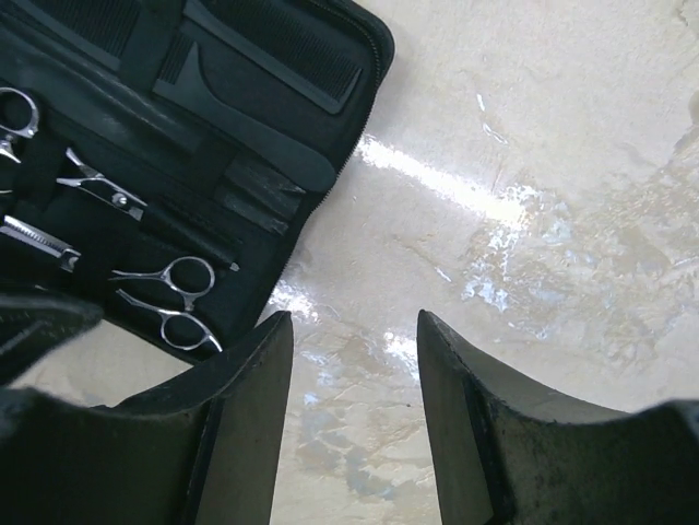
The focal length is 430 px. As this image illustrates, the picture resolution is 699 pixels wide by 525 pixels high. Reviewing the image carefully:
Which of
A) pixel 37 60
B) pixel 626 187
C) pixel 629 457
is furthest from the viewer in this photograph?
pixel 626 187

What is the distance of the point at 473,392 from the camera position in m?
0.08

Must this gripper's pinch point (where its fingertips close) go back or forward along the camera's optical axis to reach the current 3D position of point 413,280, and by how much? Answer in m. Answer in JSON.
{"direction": "forward", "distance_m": 0.106}

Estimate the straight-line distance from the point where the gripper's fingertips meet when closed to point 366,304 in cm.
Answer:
10.8

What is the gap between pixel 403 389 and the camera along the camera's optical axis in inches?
10.58

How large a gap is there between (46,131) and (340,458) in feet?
0.83

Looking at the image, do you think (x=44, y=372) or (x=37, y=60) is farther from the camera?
(x=44, y=372)

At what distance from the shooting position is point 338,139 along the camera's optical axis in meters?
0.22

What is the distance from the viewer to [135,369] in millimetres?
260

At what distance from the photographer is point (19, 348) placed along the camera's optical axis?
175mm

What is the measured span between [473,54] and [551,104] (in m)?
0.05

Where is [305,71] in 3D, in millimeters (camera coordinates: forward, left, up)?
(220, 27, 102)

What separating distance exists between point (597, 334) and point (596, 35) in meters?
0.17

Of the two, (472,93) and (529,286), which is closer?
(472,93)

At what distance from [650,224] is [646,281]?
35 millimetres

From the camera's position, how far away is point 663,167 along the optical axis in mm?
248

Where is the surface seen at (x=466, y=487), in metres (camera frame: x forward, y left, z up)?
(0.081, -0.021, -0.042)

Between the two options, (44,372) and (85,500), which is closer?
(85,500)

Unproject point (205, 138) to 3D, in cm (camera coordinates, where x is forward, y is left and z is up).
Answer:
(22.7, 8.1, 7.0)

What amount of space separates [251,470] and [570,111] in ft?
0.81

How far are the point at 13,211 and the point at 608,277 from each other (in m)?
0.34

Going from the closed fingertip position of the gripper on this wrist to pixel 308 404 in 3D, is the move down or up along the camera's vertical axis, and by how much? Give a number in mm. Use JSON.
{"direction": "down", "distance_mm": 66}

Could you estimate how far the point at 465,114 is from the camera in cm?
23.9

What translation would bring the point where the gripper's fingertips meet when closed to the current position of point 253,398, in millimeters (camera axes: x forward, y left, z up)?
(-57, 21, -10)

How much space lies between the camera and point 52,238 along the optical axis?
0.23 metres

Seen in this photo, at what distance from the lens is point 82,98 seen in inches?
8.79

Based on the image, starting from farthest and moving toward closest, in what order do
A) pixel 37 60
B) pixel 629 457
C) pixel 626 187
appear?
pixel 626 187, pixel 37 60, pixel 629 457
